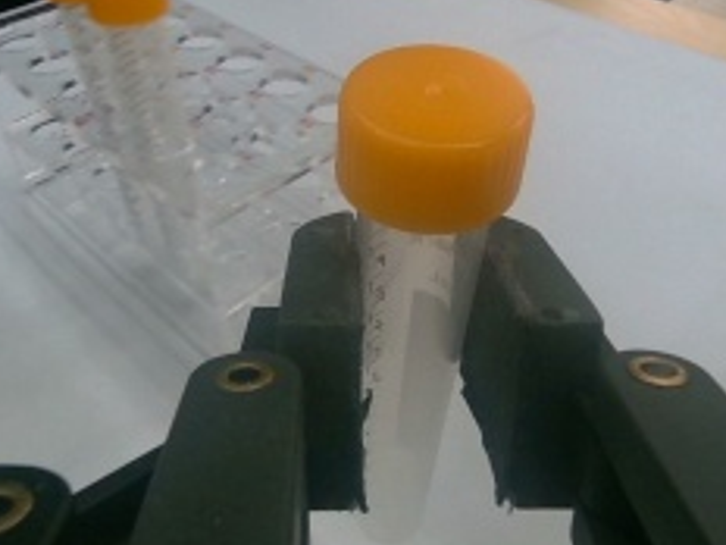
Q1. I want to know how far the tube at pixel <420, 264> is from the camera. (Unit: centimeters) Tell me briefly.
A1. 7.8 cm, roughly.

Q2. The surface at <117, 208> — depth? (Unit: centimeters) Tell me briefly.
A2. Close to 27.7 cm.

Q3. Distance from camera to the surface at <599, 377>: does it exceed 5 cm? Reply YES or NO.
A3. YES

Q4. Estimate the camera's range to the surface at <461, 158>. (Unit: centimeters) Tell me briefly.
A4. Its depth is about 6.7 cm.

Q5. Work out how far the surface at <39, 39> is from the tube at pixel <420, 264>. (Unit: centimeters) Tell me briefly.
A5. I'd say 23.2 cm.

Q6. Tell me the distance from the viewpoint to the surface at <48, 89>. (Unit: centimeters) Tell me briefly.
A6. Roughly 23.0 cm.

Q7. What is the depth value of the surface at <61, 83>? (Unit: centimeters) Tell me briefly.
A7. It's 23.2 cm away.

Q8. Answer this for the image: the surface at <39, 39> closer to the camera than the surface at <111, 465>? Reply YES or NO.
A8. NO

